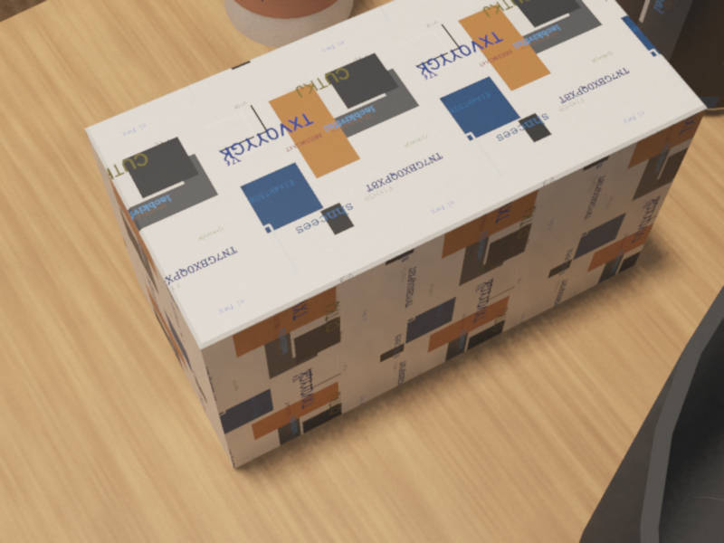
The distance from the camera to the box at (389, 197) comes out to 25.6 centimetres.
The distance from the camera to point (557, 100) comes out to 27.0 centimetres.
The distance from the camera to point (519, 291) comes out to 30.8 centimetres.
The distance from the camera to point (350, 176) comes out to 25.9 centimetres.
The distance from the camera to point (602, 454) comes out to 31.1 centimetres.
